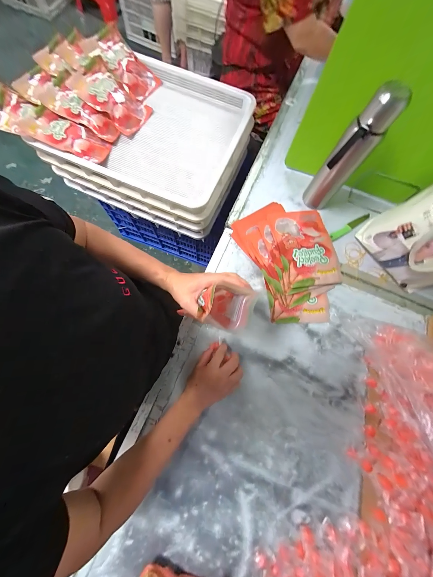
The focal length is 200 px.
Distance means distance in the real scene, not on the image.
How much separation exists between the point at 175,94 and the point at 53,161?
497mm

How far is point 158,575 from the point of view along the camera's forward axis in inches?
14.01

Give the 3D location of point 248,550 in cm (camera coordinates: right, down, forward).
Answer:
(6.4, 51.4, 39.3)

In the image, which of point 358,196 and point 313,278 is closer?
point 313,278

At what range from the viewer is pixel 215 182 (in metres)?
0.63

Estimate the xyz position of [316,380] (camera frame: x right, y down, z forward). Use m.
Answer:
(0.240, 0.221, 0.482)

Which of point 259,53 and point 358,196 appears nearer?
point 358,196

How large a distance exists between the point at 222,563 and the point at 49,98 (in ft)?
4.13

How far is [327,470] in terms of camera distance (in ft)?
1.43

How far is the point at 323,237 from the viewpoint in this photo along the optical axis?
55.6cm

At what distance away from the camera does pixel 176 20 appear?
999 millimetres

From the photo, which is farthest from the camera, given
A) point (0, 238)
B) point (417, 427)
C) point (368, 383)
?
point (368, 383)

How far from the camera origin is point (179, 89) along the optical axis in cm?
73.8

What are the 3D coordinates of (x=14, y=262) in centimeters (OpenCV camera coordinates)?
(-19.2, -2.5, 19.0)

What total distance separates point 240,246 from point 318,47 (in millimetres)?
698

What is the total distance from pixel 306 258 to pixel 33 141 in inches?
33.94

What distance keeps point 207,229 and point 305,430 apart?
26.29 inches

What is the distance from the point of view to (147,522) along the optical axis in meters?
0.40

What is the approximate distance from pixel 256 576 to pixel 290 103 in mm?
1263

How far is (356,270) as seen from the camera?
1.851 feet

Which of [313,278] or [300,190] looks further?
[300,190]

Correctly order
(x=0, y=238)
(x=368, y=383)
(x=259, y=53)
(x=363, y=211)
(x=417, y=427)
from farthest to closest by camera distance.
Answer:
(x=259, y=53) → (x=363, y=211) → (x=368, y=383) → (x=417, y=427) → (x=0, y=238)

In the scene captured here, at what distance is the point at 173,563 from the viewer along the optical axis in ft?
1.25
